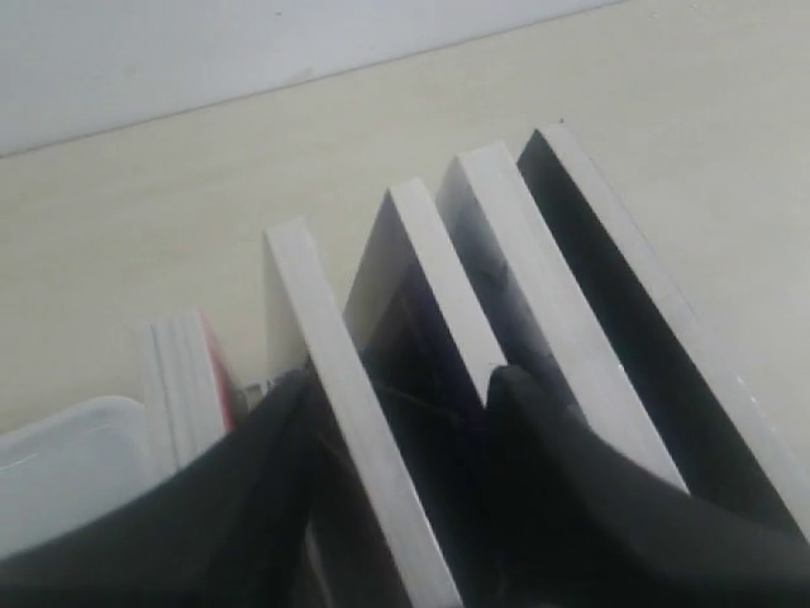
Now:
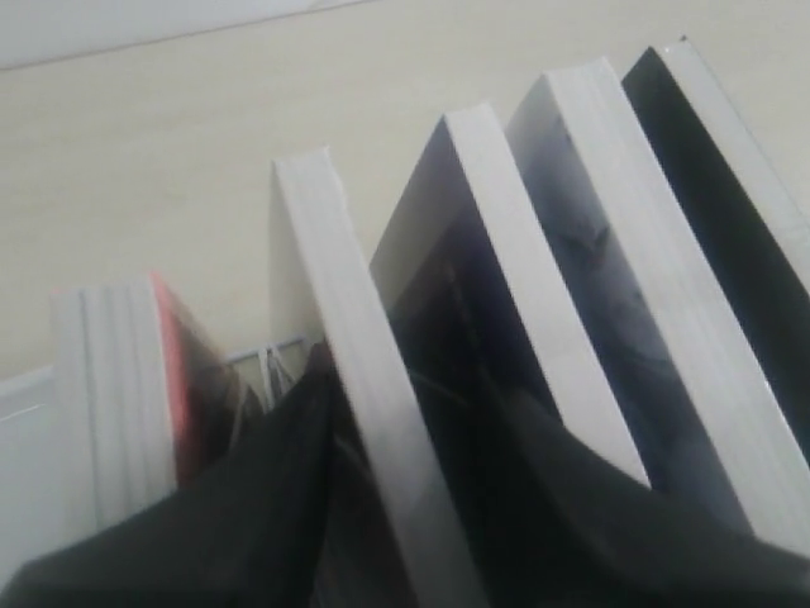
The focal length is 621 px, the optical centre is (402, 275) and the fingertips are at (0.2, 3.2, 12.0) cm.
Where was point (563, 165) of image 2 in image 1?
[478, 228]
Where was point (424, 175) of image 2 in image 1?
[381, 234]
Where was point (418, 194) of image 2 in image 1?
[378, 248]
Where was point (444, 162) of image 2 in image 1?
[393, 225]
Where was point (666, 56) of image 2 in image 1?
[549, 137]
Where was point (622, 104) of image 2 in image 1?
[516, 178]
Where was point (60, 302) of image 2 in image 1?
[138, 333]
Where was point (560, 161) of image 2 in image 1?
[475, 225]
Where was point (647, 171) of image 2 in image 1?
[538, 232]
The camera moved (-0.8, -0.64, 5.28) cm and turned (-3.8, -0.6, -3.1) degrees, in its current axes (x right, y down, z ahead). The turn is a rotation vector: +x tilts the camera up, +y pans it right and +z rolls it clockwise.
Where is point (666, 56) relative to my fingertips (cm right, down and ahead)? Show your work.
In image 1: (549, 137)
Lens distortion: small
Corrected for the turn = (549, 137) rotated by (3.8, 0.6, 3.1) degrees = (567, 101)
Parallax in x = 567 − 666 = -99 px
Pixels from centre = 567 − 402 = 165 px
Depth = (focal length × move right − pixels from centre × move ahead) / parallax = (621 × (-0.8) − 165 × 5.28) / (-99) = (-496.8 − 871.2) / (-99) = -1368 / (-99) = 13.8 cm
Right of the camera = (x − centre x) × depth / focal length = (666 − 402) × 13.8 / 621 = 5.9 cm
Down from the camera = (y − centre y) × depth / focal length = (56 − 275) × 13.8 / 621 = -4.9 cm
From the fingertips = (right, down, depth) − fingertips = (5.9, -4.9, 13.8) − (0.2, 3.2, 12.0) = (5.7, -8.1, 1.8) cm
If I closed now, would that point be between the fingertips? no
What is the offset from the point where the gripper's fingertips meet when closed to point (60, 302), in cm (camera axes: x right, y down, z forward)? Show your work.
In image 1: (138, 333)
Lens distortion: small
Corrected for the turn = (138, 333) rotated by (3.8, 0.6, 3.1) degrees = (145, 277)
Parallax in x = 145 − 60 = 85 px
Pixels from centre = 145 − 402 = -257 px
Depth = (focal length × move right − pixels from centre × move ahead) / parallax = (621 × (-0.8) − (-257) × 5.28) / 85 = (-496.8 − (-1356.96)) / 85 = 860.16 / 85 = 10.1 cm
Right of the camera = (x − centre x) × depth / focal length = (60 − 402) × 10.1 / 621 = -5.6 cm
Down from the camera = (y − centre y) × depth / focal length = (302 − 275) × 10.1 / 621 = 0.4 cm
From the fingertips = (right, down, depth) − fingertips = (-5.6, 0.4, 10.1) − (0.2, 3.2, 12.0) = (-5.8, -2.8, -1.9) cm
If I closed now, would that point be between the fingertips? no
